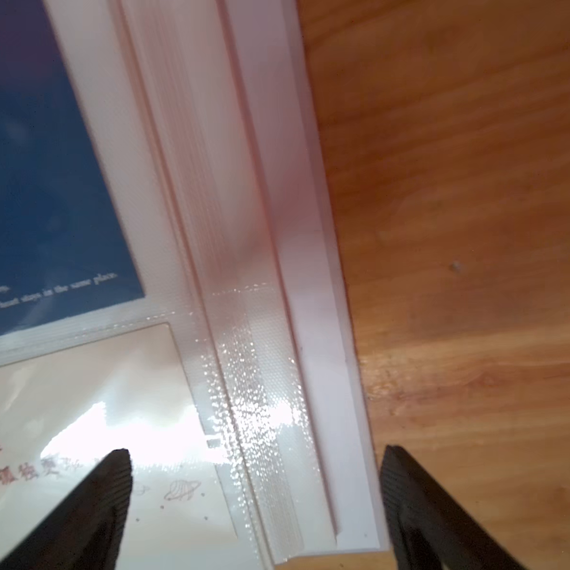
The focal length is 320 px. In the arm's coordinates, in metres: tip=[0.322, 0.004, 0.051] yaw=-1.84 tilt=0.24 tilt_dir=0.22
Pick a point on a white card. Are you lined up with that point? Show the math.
White card: pixel (15, 428)
Where the gripper would land: (272, 391)
Gap right in the picture: about -0.104 m
Gap up in the picture: about -0.013 m
Picture right, in the arm's axes = (cos(yaw), sin(yaw)) = (cos(-1.84), sin(-1.84)) = (-0.266, -0.964)
Picture up, in the arm's axes = (-sin(yaw), cos(yaw)) = (0.964, -0.266)
Move = gap right * picture right + gap up * picture up = -0.104 * (-0.266, -0.964) + (-0.013) * (0.964, -0.266) = (0.015, 0.104) m
Target = tip + move = (0.322, 0.004) + (0.015, 0.104) = (0.337, 0.108) m
Length of the move = sqrt(0.015^2 + 0.104^2) = 0.105 m
Lined up (within 0.02 m)? 0.105 >= 0.02, so no
